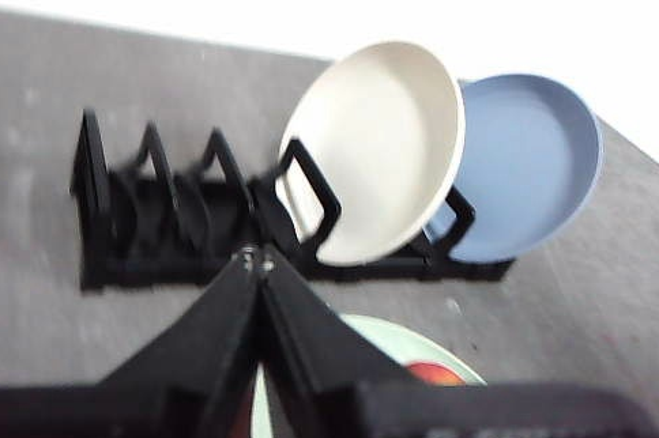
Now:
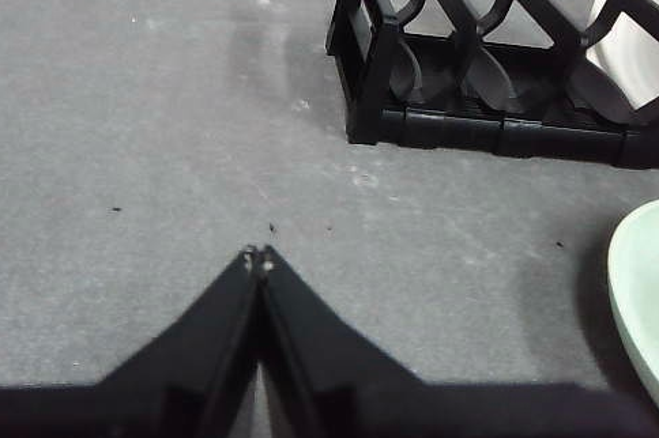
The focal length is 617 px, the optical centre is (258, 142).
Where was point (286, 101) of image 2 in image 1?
[28, 255]
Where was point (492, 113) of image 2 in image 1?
[193, 255]
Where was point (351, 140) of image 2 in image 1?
[82, 289]
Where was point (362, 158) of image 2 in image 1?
[90, 309]
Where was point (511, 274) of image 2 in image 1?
hidden
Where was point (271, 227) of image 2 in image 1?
hidden
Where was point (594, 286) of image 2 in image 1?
hidden
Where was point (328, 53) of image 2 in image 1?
[71, 195]
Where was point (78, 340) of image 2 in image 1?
out of view
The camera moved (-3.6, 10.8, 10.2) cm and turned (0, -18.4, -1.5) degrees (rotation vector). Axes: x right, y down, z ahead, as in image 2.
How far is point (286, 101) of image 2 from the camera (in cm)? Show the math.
In image 1: (28, 255)
Lens distortion: small
Corrected for the turn = (28, 255) rotated by (0, 18.4, 1.5) degrees = (233, 245)
Parallax in y = 245 - 101 = 144 px
Pixels from centre = 245 - 142 = 103 px
Depth = (focal length × move down - pixels from centre × move ahead) / parallax = (617 × 10.8 - 103 × 10.2) / 144 = (6663.6 - 1050.6) / 144 = 5613 / 144 = 39.0 cm
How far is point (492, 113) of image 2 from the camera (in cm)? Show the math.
In image 1: (193, 255)
Lens distortion: small
Corrected for the turn = (193, 255) rotated by (0, 18.4, 1.5) degrees = (390, 258)
Parallax in y = 258 - 113 = 145 px
Pixels from centre = 258 - 142 = 116 px
Depth = (focal length × move down - pixels from centre × move ahead) / parallax = (617 × 10.8 - 116 × 10.2) / 145 = (6663.6 - 1183.2) / 145 = 5480.4 / 145 = 37.8 cm
